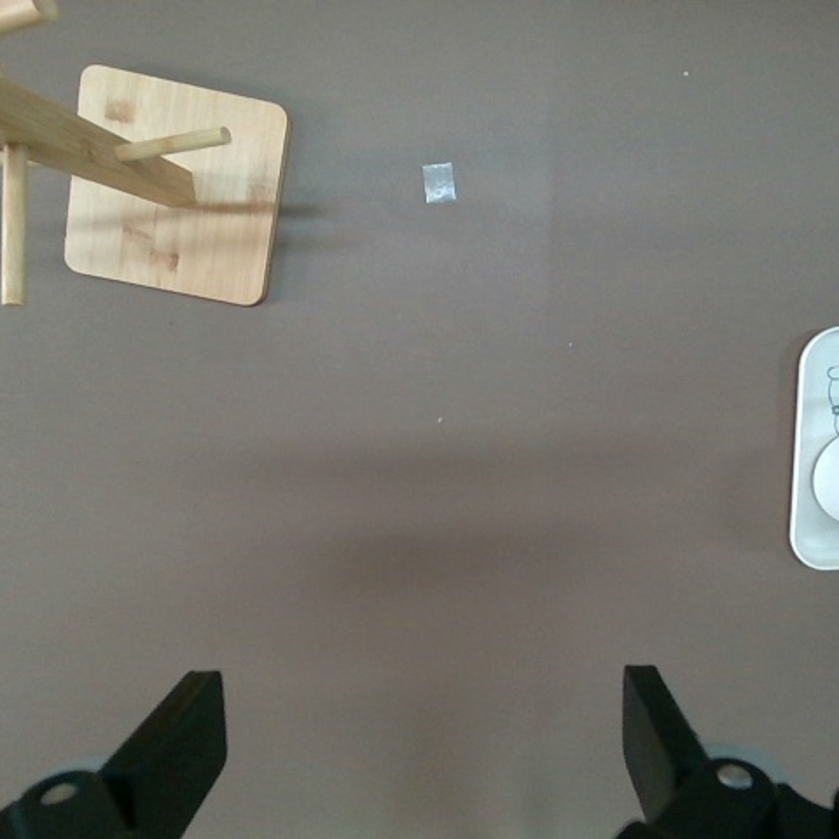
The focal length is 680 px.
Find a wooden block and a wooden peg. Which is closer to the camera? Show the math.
Wooden block: pixel (207, 252), depth ≈ 54.7 cm
Wooden peg: pixel (16, 182), depth ≈ 32.5 cm
Compare the depths: 32.5 < 54.7
Closer to the camera: wooden peg
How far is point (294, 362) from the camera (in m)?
0.572
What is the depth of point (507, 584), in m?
0.612
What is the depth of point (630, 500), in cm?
60.1
